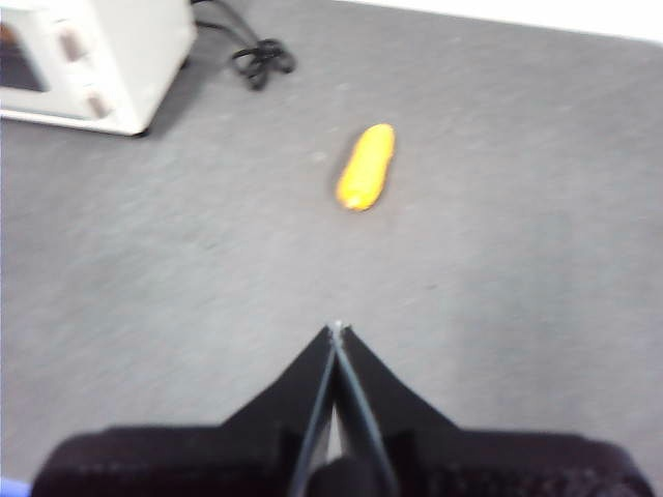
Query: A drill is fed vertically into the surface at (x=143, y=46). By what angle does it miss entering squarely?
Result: 88°
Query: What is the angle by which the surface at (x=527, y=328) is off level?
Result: 0°
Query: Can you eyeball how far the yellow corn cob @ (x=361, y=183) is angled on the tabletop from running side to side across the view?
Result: 68°
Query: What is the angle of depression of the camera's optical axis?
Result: 57°
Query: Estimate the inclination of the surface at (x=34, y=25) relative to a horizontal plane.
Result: 90°
